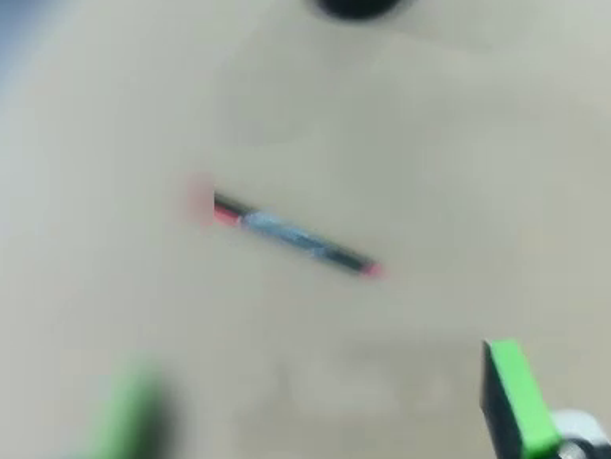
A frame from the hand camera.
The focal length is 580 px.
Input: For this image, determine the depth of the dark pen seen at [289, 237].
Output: 14.1 in
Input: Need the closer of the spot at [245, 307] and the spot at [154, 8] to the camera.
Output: The spot at [245, 307]
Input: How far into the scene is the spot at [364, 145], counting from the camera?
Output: 14.7 in
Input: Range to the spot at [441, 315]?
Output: 13.1 in
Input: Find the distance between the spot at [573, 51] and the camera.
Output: 14.1 in
